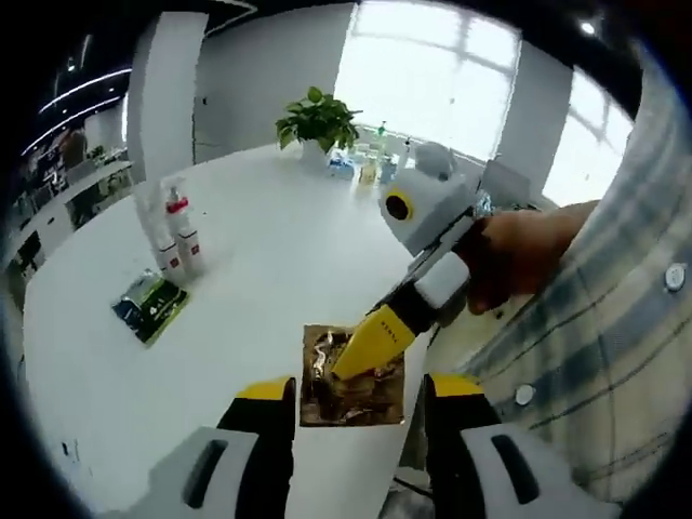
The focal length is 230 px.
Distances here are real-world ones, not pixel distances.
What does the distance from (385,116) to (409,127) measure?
10.39 inches

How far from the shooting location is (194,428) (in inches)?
6.30

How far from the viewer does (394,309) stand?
0.12 m

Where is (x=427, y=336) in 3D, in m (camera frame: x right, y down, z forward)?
(0.110, 0.096, 0.329)

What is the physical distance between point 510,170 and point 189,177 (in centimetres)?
217.1

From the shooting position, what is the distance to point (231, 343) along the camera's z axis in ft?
0.85

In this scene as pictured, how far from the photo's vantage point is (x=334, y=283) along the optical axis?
383 mm

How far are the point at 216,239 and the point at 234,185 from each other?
35.3 cm

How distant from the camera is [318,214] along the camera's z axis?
0.57 meters

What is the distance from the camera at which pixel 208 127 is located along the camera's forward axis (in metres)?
2.22

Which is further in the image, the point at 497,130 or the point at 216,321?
the point at 497,130

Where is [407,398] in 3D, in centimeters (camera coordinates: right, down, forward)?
(6.3, 15.3, 24.6)

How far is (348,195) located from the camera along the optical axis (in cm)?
71.3

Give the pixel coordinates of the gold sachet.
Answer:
[354, 383]

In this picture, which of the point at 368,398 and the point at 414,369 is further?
the point at 414,369

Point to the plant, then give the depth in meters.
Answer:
[315,117], 0.786 meters

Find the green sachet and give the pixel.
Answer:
[149, 306]

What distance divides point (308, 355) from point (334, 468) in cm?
16.0

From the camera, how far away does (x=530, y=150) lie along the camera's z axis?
1553 millimetres

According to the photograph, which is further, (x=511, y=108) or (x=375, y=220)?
(x=511, y=108)
